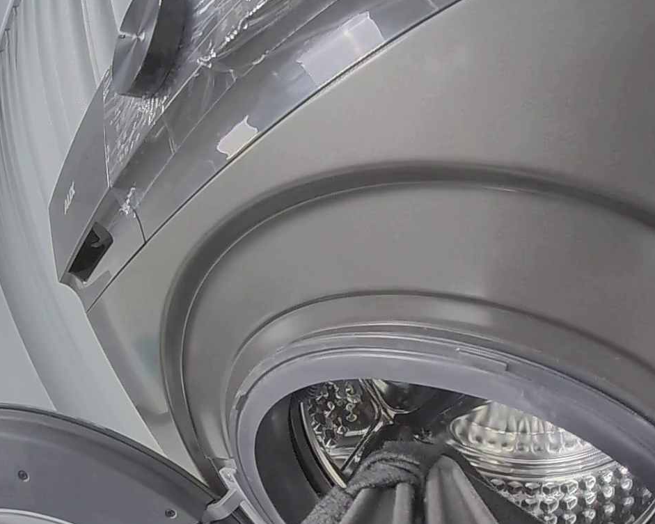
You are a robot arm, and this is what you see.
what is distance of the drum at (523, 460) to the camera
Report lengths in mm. It's 383 millimeters away.
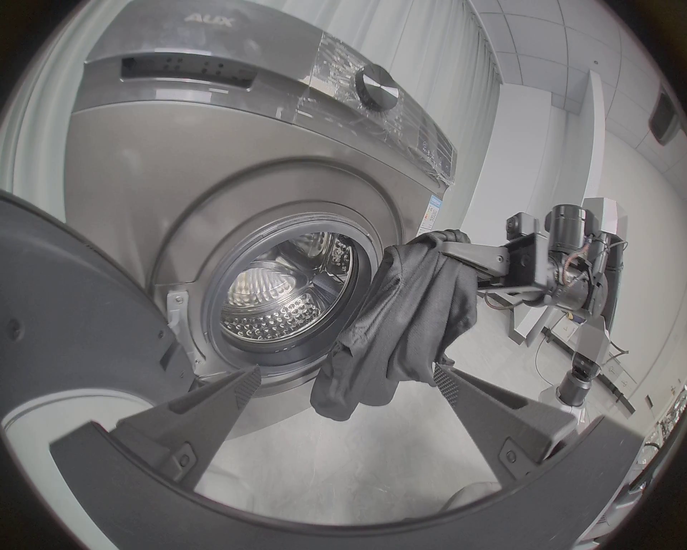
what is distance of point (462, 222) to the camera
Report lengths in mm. It's 2104 millimeters away.
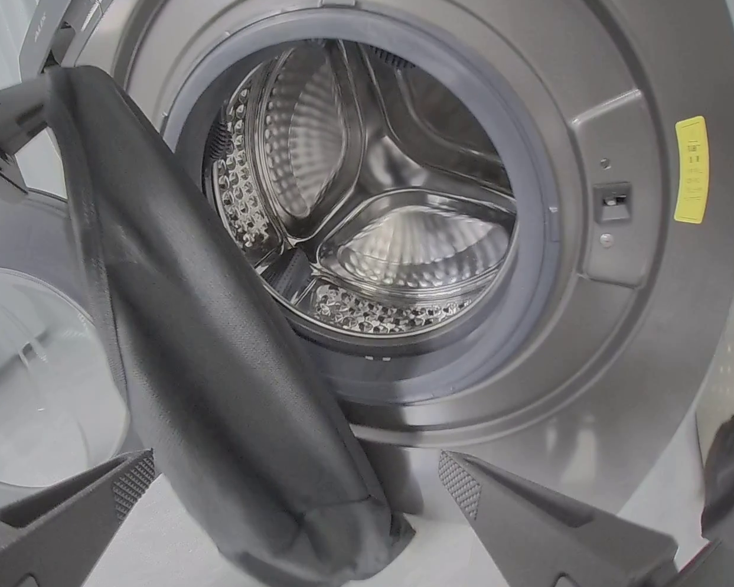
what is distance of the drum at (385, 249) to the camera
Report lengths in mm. It's 537 millimeters away.
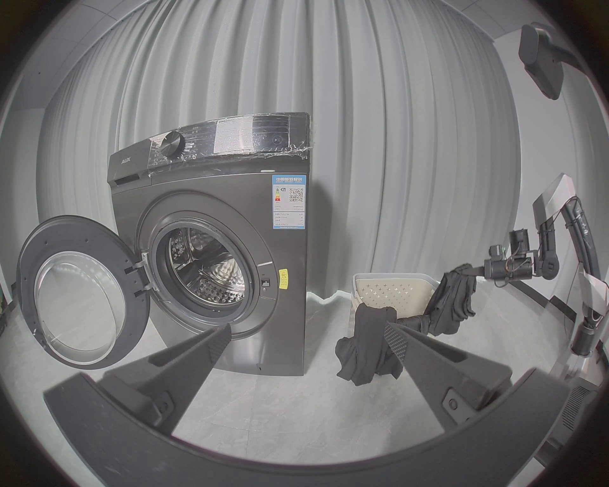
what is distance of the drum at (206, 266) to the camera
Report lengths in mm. It's 709 millimeters away.
